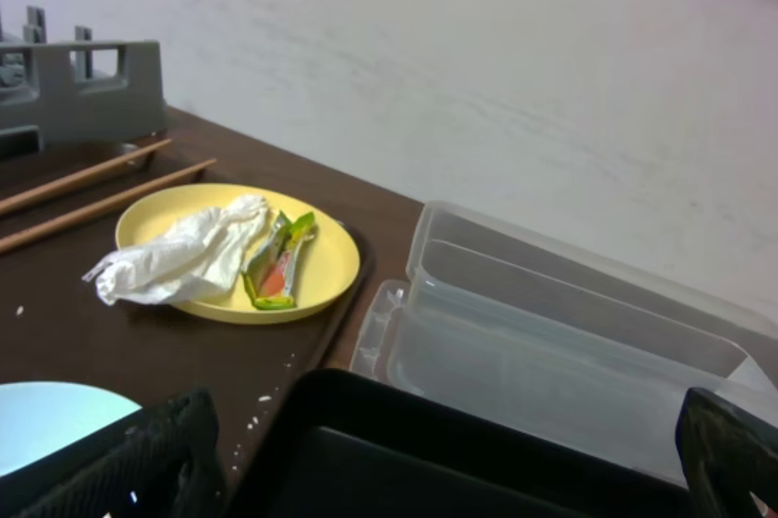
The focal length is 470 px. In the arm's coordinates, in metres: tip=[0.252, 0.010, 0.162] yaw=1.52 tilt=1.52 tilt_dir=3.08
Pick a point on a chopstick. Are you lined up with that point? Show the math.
Chopstick: at (124, 198)
Where the gripper would land if lowered vertically: below the image
Offset right in the image ~ -0.240 m
Offset up in the image ~ 0.301 m
Image right, in the arm's axes = (cos(yaw), sin(yaw)) = (cos(1.52), sin(1.52)) = (0.051, 0.999)
Image up, in the arm's axes = (-sin(yaw), cos(yaw)) = (-0.999, 0.051)
Move = offset right * image right + offset up * image up = -0.240 * (0.051, 0.999) + 0.301 * (-0.999, 0.051) = (-0.313, -0.224) m
Goal = tip + move = (0.252, 0.010) + (-0.313, -0.224) = (-0.061, -0.214) m
Length of the move = sqrt((-0.313)**2 + (-0.224)**2) = 0.385 m
Lined up (within 0.02 m)? 0.385 >= 0.02, so no
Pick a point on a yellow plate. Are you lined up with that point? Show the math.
Yellow plate: at (334, 260)
Where the gripper would land if lowered vertically: below the image
Offset right in the image ~ -0.057 m
Offset up in the image ~ 0.300 m
Image right, in the arm's axes = (cos(yaw), sin(yaw)) = (cos(1.52), sin(1.52)) = (0.051, 0.999)
Image up, in the arm's axes = (-sin(yaw), cos(yaw)) = (-0.999, 0.051)
Move = offset right * image right + offset up * image up = -0.057 * (0.051, 0.999) + 0.300 * (-0.999, 0.051) = (-0.303, -0.042) m
Goal = tip + move = (0.252, 0.010) + (-0.303, -0.042) = (-0.051, -0.032) m
Length of the move = sqrt((-0.303)**2 + (-0.042)**2) = 0.306 m
Lined up (within 0.02 m)? 0.306 >= 0.02, so no
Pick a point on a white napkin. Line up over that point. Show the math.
White napkin: at (179, 267)
Where the gripper would land if lowered vertically: below the image
Offset right in the image ~ -0.151 m
Offset up in the image ~ 0.214 m
Image right, in the arm's axes = (cos(yaw), sin(yaw)) = (cos(1.52), sin(1.52)) = (0.051, 0.999)
Image up, in the arm's axes = (-sin(yaw), cos(yaw)) = (-0.999, 0.051)
Move = offset right * image right + offset up * image up = -0.151 * (0.051, 0.999) + 0.214 * (-0.999, 0.051) = (-0.221, -0.140) m
Goal = tip + move = (0.252, 0.010) + (-0.221, -0.140) = (0.031, -0.130) m
Length of the move = sqrt((-0.221)**2 + (-0.140)**2) = 0.262 m
Lined up already (within 0.02 m)? 0.262 >= 0.02, so no
